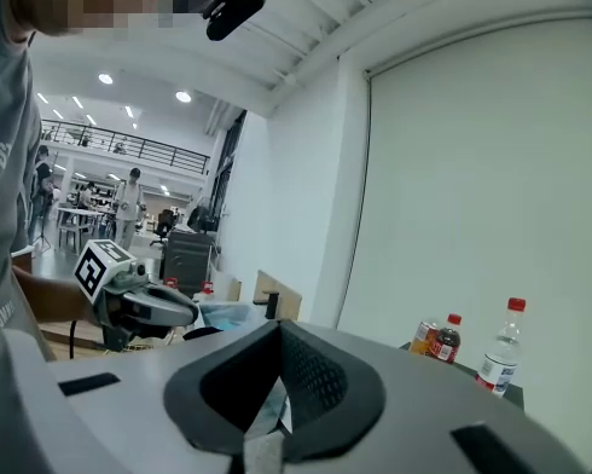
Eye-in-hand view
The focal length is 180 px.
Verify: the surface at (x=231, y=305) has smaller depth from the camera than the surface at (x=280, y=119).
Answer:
yes
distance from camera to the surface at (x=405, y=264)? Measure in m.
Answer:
0.80
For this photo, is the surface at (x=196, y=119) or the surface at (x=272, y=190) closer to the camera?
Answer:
surface at (x=272, y=190)
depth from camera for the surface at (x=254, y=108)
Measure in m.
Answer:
1.70
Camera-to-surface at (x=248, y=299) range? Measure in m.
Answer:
1.58
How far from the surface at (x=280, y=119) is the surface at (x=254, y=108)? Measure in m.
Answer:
0.36
